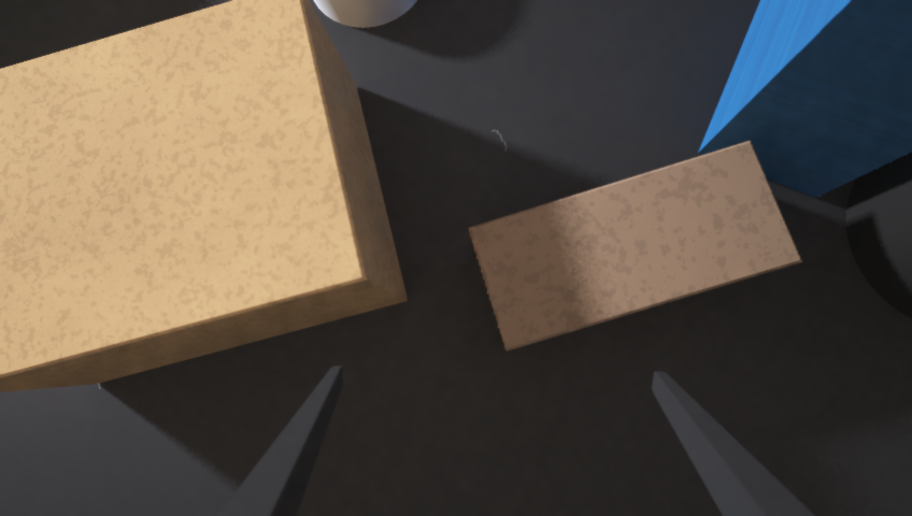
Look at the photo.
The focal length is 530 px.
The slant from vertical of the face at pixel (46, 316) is 90 degrees.
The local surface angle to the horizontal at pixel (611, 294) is 0 degrees.
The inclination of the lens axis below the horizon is 79 degrees.
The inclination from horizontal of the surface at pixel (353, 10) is 90 degrees.
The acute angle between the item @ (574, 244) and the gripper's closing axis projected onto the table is 18 degrees.
